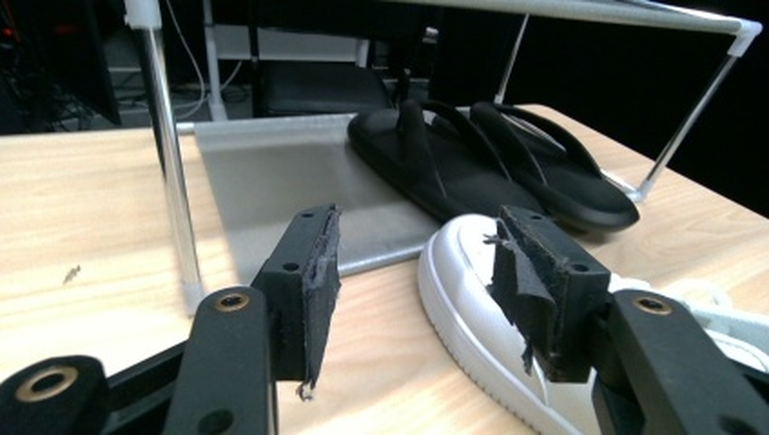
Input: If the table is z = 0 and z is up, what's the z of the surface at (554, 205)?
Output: ~3.1cm
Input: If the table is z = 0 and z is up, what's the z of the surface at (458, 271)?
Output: ~5.1cm
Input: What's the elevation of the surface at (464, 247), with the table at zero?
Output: ~5.6cm
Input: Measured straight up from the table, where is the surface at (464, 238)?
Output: ~5.7cm
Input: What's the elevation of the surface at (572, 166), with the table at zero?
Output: ~3.5cm
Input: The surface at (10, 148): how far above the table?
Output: ~0.0cm
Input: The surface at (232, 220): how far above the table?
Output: ~0.0cm
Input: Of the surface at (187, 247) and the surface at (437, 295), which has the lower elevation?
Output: The surface at (437, 295)
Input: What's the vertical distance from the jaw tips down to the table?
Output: ~13.9cm
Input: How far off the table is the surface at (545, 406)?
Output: ~2.8cm
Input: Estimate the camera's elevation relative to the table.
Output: ~21.1cm
